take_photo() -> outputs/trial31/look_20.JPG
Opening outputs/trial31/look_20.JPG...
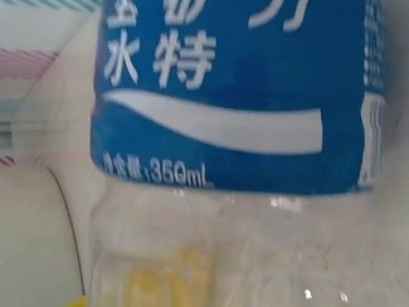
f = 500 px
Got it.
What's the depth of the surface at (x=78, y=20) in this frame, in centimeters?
35.1

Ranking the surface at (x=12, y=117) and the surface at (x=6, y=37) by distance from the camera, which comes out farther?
surface at (x=12, y=117)

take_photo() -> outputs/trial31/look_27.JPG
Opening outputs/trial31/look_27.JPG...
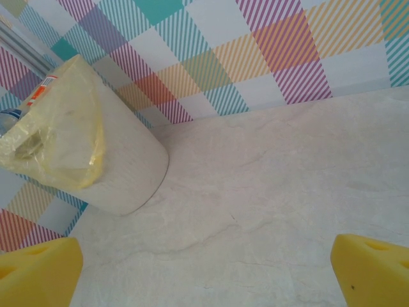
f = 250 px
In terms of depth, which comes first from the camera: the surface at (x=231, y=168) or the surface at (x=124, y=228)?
surface at (x=231, y=168)

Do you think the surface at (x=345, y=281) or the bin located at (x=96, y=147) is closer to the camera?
surface at (x=345, y=281)

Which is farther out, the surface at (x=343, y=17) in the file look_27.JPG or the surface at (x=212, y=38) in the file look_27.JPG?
surface at (x=212, y=38) in the file look_27.JPG

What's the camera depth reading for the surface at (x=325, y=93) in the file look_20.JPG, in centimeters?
9.1

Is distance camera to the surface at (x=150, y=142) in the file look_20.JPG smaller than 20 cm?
Yes

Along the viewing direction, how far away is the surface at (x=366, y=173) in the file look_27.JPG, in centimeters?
34.0

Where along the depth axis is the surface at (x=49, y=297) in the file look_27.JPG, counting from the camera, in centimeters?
7.7

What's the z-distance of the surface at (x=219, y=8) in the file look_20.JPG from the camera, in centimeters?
9.0

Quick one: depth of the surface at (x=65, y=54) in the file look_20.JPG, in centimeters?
39.4

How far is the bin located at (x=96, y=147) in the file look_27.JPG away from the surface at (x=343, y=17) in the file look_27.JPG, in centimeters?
45.1

